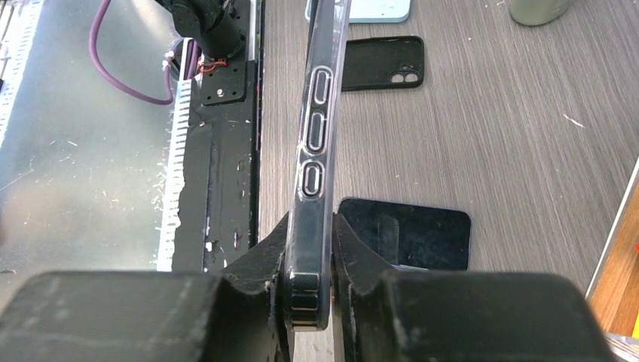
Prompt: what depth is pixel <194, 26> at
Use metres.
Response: 0.419

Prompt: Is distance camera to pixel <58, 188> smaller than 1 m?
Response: yes

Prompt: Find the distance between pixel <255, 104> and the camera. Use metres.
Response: 0.473

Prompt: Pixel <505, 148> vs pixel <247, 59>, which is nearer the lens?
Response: pixel <505, 148>

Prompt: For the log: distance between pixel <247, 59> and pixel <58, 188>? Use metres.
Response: 0.350

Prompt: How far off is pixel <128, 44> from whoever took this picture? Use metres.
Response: 0.564

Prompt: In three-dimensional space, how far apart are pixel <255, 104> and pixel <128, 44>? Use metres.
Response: 0.288

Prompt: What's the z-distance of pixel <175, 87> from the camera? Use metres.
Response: 0.506

